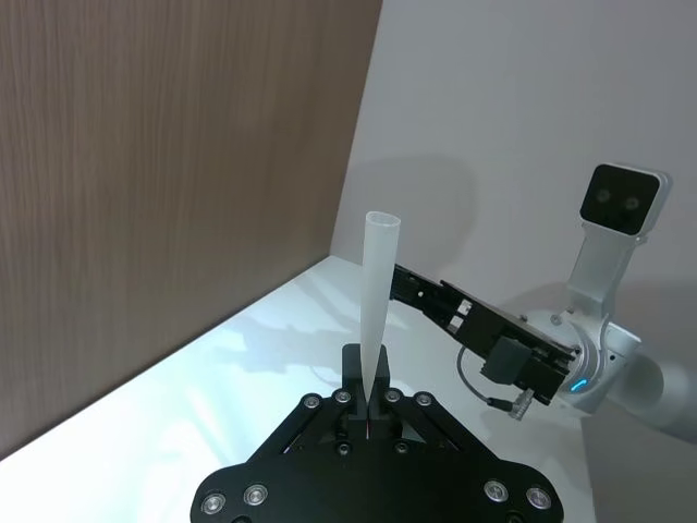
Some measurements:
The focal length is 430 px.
In terms of distance to the camera, which is greater: the straw near x=376, y=312 or the spot at pixel x=660, y=53?
the spot at pixel x=660, y=53

Distance between the straw near x=376, y=312 and the spot at pixel x=115, y=300 please
Measure in centimetres.
36.0 centimeters

Which one is farther, camera-wise: the spot at pixel x=31, y=118 or the spot at pixel x=302, y=243?
the spot at pixel x=302, y=243

In this picture, how far from the camera is the spot at pixel x=115, y=300? Measure in centimetres.
41.6 centimeters

Kindly provide the distance between the spot at pixel x=599, y=177 and the spot at pixel x=309, y=363. Measure in centimetres.
40.6 centimeters

I want to know how far the spot at pixel x=70, y=36 is from the camera. Measure in centimetres.
29.0 centimeters

What distance separates the spot at pixel x=599, y=177 from the camera? Measure in centimetres.
28.5 centimeters

